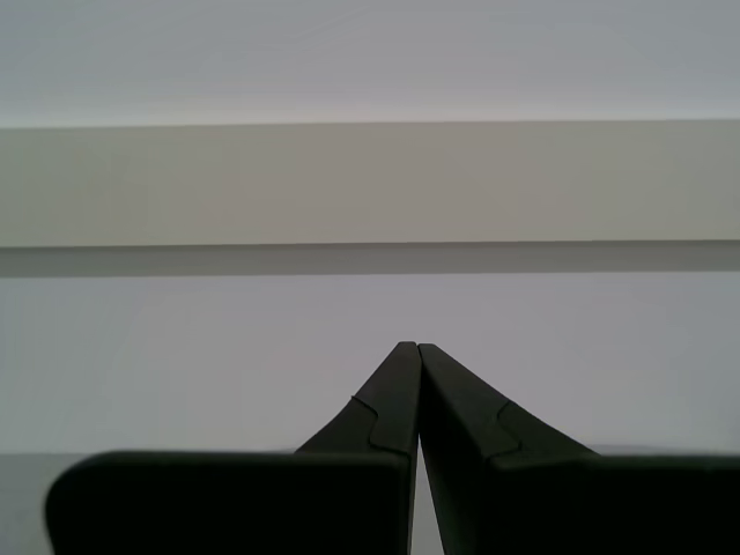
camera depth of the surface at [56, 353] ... 20 in
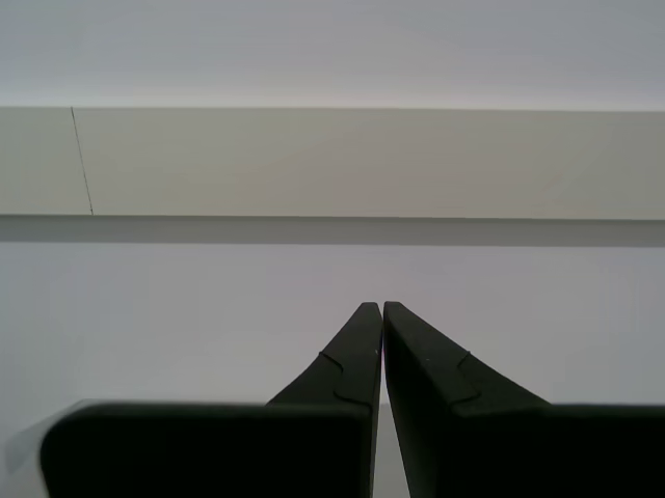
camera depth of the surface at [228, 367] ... 21 in
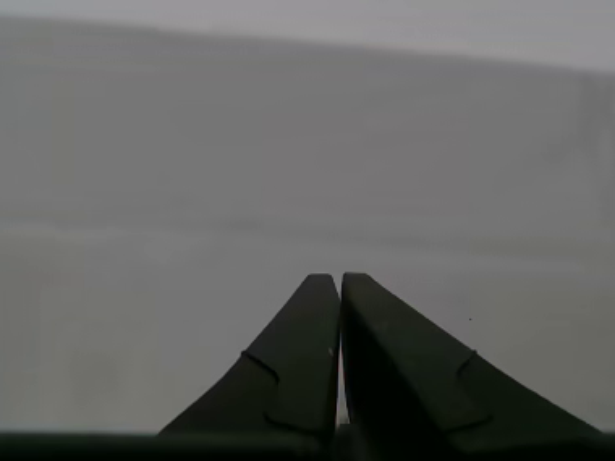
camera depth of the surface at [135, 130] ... 18 in
